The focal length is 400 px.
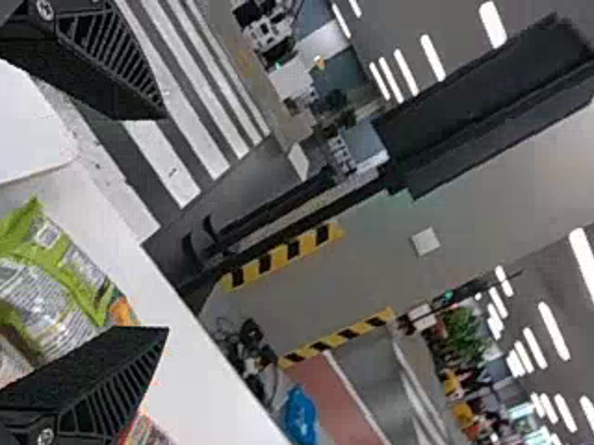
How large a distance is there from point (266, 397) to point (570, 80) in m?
1.934

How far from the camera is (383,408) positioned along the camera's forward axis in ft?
14.018

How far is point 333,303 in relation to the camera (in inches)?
92.69

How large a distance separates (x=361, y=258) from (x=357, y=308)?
0.316 meters

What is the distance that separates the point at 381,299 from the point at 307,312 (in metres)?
0.442

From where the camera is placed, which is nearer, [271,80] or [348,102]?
[271,80]

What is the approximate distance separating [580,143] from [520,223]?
487 millimetres

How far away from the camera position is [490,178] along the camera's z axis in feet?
6.785

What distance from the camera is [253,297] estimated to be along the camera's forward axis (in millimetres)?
2401

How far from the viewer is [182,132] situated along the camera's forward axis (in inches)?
118.30

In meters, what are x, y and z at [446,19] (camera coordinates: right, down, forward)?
(1.700, -2.313, 4.489)

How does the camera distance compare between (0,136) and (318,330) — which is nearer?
(0,136)

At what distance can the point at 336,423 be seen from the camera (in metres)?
3.103

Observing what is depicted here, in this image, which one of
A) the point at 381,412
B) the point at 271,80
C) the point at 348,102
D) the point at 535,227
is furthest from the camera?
the point at 348,102

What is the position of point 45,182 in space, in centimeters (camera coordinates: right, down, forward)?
(-31.5, -5.0, 51.3)

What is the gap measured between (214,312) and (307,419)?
34.31 inches

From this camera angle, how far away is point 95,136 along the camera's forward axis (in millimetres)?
1991

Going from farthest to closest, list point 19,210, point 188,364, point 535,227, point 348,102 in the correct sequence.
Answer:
point 348,102
point 535,227
point 188,364
point 19,210

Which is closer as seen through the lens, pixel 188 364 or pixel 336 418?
pixel 188 364

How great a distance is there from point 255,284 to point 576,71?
1.816m

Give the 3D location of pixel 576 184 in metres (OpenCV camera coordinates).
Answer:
(1.451, -0.197, 2.028)

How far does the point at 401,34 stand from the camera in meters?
6.679

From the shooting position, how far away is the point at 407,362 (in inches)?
282.40
